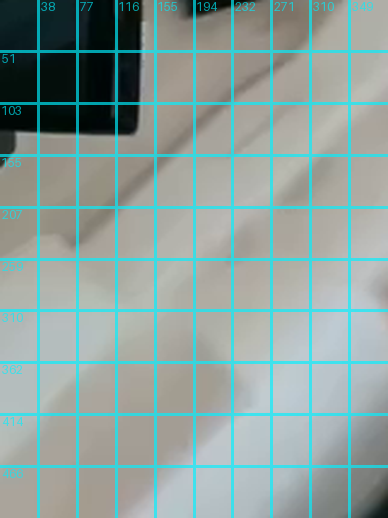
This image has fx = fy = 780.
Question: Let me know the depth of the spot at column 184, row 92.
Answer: 0.271 meters

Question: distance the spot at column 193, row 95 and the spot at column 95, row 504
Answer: 0.136 meters

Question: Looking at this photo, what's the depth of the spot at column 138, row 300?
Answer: 0.271 meters

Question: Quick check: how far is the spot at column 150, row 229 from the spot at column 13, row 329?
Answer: 0.055 meters

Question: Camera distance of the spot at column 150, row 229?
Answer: 0.271 meters

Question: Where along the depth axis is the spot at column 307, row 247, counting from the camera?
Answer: 0.287 meters

